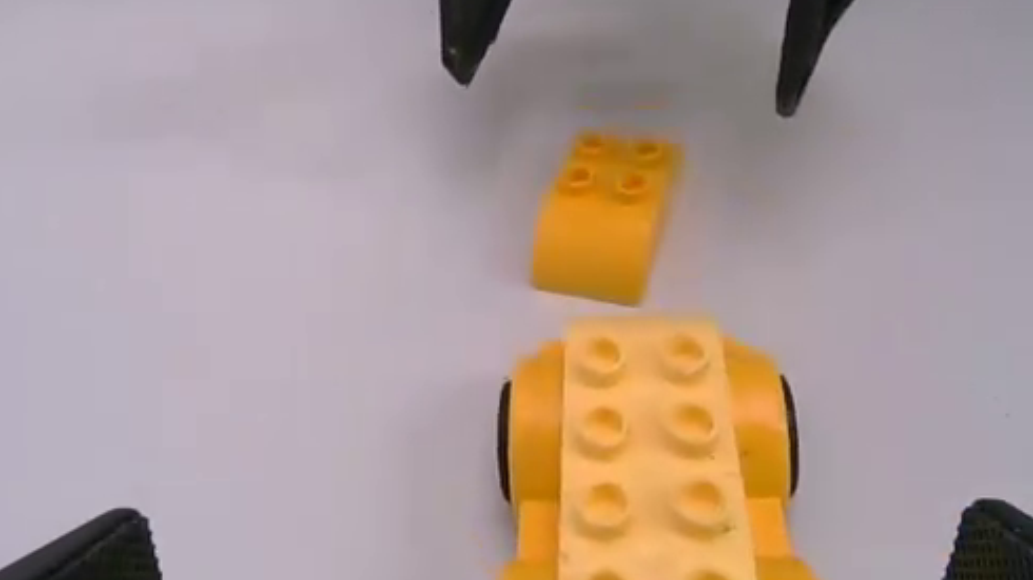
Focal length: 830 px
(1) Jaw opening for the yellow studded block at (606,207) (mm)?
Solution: The yellow studded block at (606,207) is roughly 33mm across.
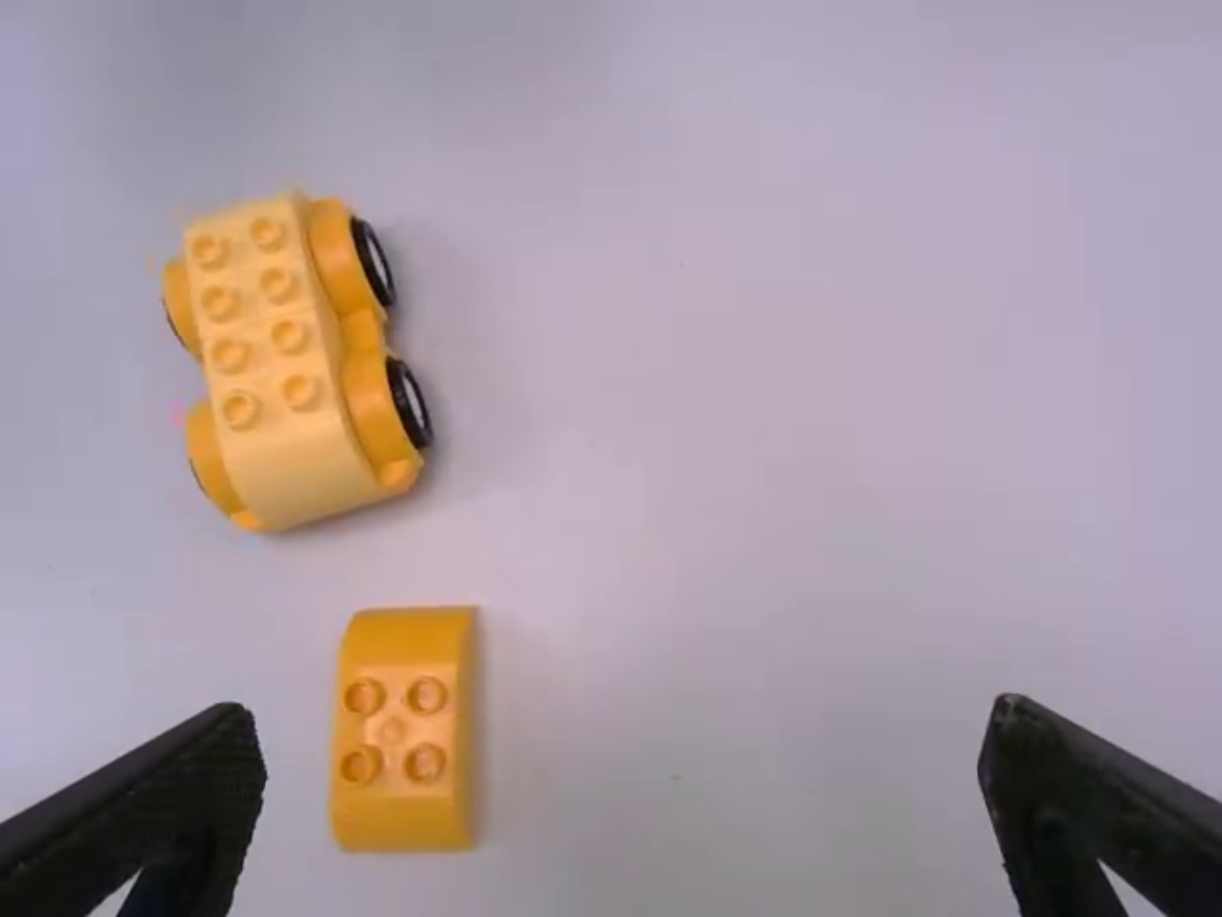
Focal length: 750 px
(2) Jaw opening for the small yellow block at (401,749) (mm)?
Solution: The small yellow block at (401,749) is roughly 33mm across.
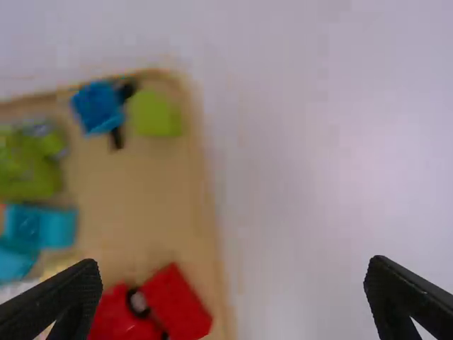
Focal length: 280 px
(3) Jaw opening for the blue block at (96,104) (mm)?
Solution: The blue block at (96,104) is roughly 34mm across.
